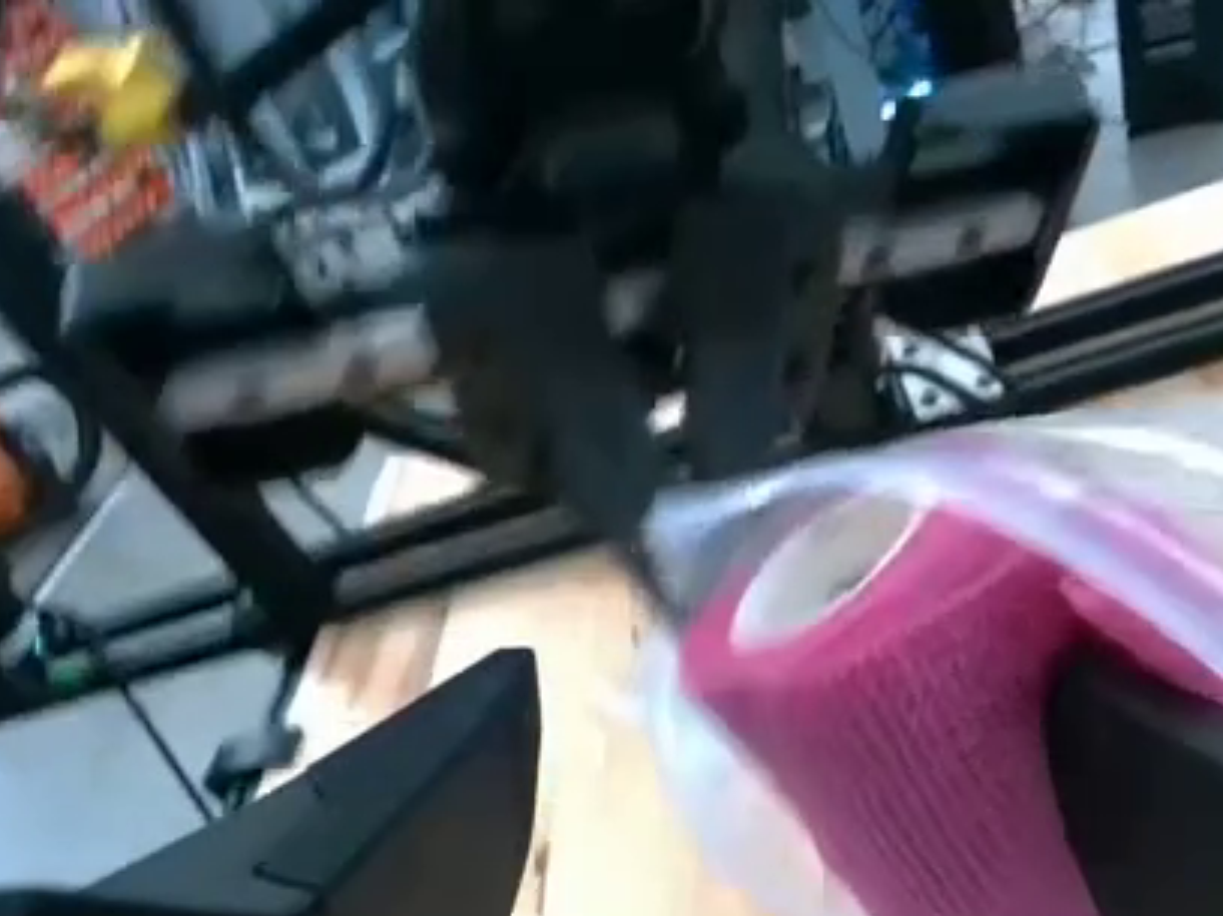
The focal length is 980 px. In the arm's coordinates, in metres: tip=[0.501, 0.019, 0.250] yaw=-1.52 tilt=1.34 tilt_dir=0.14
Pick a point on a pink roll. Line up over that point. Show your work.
Pink roll: pixel (872, 656)
Going straight down, the gripper lands at: (804, 730)
Offset right in the image ~ 0.011 m
Offset up in the image ~ -0.003 m
Image right, in the arm's axes = (cos(yaw), sin(yaw)) = (cos(-1.52), sin(-1.52)) = (0.051, -0.999)
Image up, in the arm's axes = (-sin(yaw), cos(yaw)) = (0.999, 0.051)
Move = offset right * image right + offset up * image up = 0.011 * (0.051, -0.999) + (-0.003) * (0.999, 0.051) = (-0.002, -0.011) m
New position = tip + move = (0.501, 0.019) + (-0.002, -0.011) = (0.499, 0.008) m
Distance to move = sqrt((-0.002)**2 + (-0.011)**2) = 0.011 m
Lined up to begin with (within 0.02 m)? 0.011 < 0.02, so yes
